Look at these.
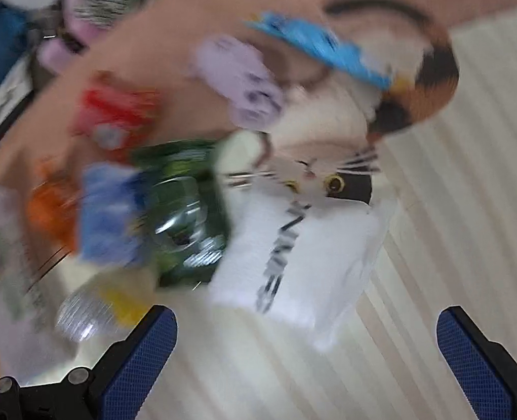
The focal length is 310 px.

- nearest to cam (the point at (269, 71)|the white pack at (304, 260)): white pack at (304, 260)
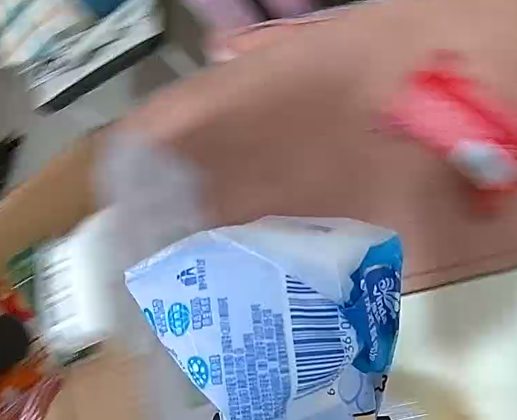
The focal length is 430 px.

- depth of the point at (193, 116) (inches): 14.7
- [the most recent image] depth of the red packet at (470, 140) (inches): 9.4
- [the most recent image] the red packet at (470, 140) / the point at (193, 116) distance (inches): 9.1
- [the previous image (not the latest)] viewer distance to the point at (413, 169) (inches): 8.3
